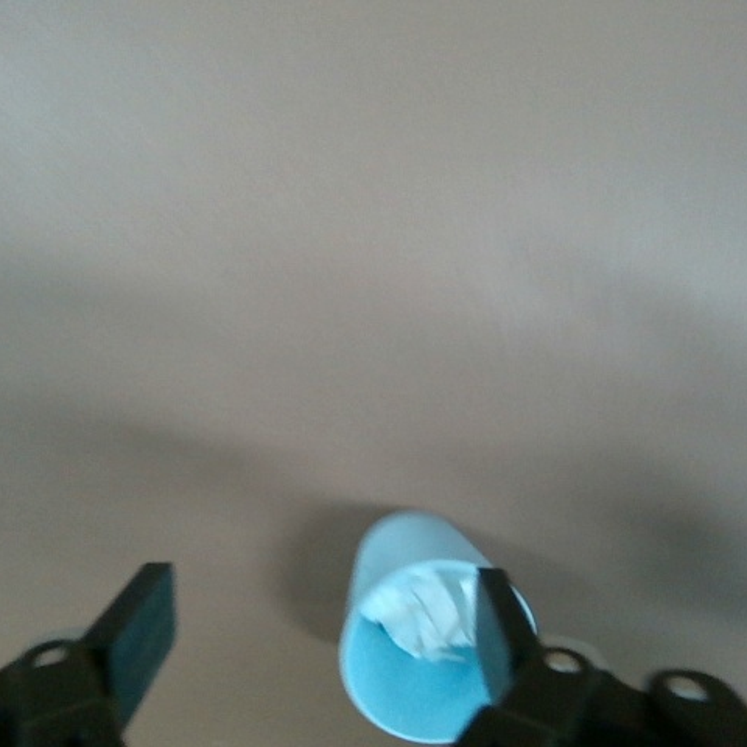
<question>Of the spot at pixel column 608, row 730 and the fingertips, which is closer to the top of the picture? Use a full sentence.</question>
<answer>The fingertips are nearer the top of the picture than the spot at pixel column 608, row 730.</answer>
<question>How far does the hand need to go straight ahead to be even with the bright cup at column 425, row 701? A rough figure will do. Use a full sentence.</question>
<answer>The approach depth from the fingertips to the bright cup at column 425, row 701 is about 3 in.</answer>
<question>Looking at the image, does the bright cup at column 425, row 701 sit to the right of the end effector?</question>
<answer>Yes.</answer>
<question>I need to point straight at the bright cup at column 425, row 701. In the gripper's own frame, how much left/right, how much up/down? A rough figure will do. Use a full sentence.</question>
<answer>Aligning the claw with the bright cup at column 425, row 701 in the end effector's frame takes 1 in to the right and 3 in down.</answer>
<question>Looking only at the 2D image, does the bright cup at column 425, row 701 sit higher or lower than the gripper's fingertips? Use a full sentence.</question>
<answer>In the 2D image, the bright cup at column 425, row 701 appears lower than the gripper's fingertips.</answer>
